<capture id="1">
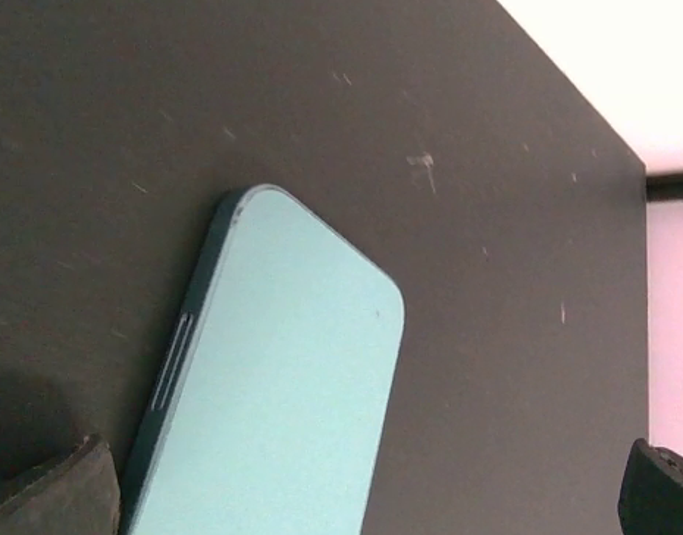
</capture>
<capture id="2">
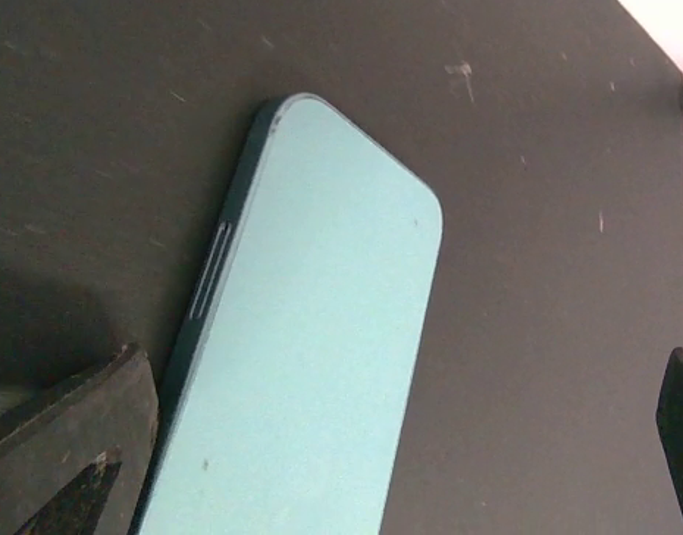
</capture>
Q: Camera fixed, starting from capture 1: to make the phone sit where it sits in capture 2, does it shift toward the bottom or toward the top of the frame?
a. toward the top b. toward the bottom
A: a
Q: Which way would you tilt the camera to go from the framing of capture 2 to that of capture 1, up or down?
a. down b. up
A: b
